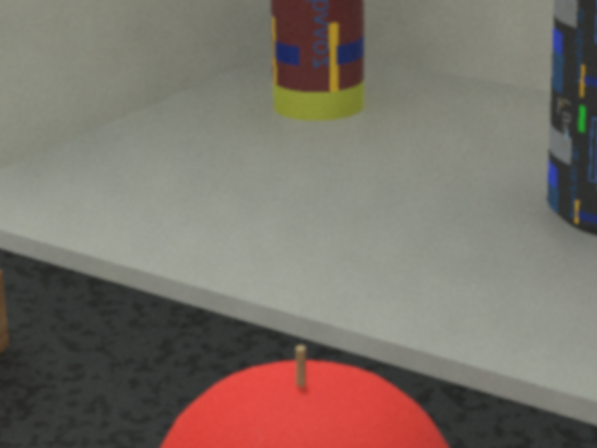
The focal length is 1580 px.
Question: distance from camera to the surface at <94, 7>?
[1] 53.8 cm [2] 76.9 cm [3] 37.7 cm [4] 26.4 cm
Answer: 2

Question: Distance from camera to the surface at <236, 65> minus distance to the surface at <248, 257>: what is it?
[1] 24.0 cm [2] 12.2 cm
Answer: 1

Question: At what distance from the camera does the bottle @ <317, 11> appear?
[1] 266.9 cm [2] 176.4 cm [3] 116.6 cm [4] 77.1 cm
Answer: 4

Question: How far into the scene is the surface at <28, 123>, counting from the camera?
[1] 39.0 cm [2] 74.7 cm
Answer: 2

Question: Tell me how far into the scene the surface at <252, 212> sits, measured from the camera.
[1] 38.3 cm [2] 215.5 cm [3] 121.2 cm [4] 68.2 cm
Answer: 4

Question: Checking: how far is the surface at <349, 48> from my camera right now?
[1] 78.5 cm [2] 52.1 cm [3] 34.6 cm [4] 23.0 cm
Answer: 1

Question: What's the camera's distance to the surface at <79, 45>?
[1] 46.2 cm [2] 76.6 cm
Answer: 2

